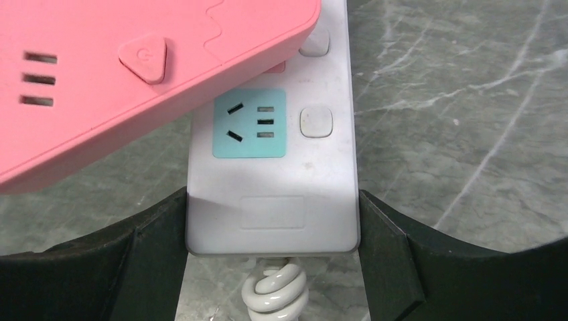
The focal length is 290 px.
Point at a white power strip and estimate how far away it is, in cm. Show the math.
Position in the image: (272, 207)
Edges: (192, 132), (353, 126)
Span in the image = √((353 − 192)² + (132 − 126)²) = 161 px
Actual span ≈ 7.3 cm
Distance from the camera = focal length × actual span / span in the image = 290 × 7.3 / 161 = 13.1 cm
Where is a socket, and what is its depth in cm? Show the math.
Position in the image: (249, 116)
Edges: (213, 124), (285, 122)
Span in the image = √((285 − 213)² + (124 − 122)²) = 72 px
Actual span ≈ 3.3 cm
Distance from the camera = focal length × actual span / span in the image = 290 × 3.3 / 72 = 13.3 cm
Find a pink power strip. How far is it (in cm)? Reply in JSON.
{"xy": [113, 63], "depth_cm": 9.0}
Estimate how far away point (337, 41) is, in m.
0.143
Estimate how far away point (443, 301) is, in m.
0.065
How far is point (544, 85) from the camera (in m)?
0.232
